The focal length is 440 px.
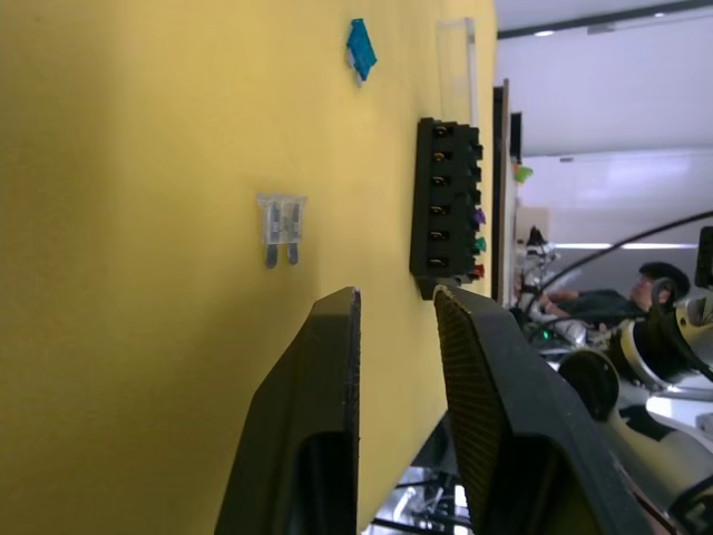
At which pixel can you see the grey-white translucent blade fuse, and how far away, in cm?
(282,223), 11.6 cm

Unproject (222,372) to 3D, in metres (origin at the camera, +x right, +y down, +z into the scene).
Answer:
(-0.028, 0.023, 0.092)

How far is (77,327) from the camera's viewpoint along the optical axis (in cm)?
6.3

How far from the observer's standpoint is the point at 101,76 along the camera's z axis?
0.069 metres

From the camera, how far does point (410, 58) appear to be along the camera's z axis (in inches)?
9.81

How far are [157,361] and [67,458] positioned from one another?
2.0cm

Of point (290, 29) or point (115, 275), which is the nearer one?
point (115, 275)

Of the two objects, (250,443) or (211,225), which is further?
(211,225)

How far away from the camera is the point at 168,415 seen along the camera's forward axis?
7.8 centimetres

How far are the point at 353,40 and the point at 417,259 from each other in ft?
0.388

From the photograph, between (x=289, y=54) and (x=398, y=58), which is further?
(x=398, y=58)

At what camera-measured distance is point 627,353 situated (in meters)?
0.397

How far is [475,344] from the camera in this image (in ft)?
0.232

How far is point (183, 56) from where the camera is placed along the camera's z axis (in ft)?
0.279

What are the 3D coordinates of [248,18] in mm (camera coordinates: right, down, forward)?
(-26, -59, 105)

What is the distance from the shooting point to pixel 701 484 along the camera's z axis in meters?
0.348

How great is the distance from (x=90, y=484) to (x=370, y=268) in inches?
5.11

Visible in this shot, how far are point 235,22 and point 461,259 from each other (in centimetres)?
17.1
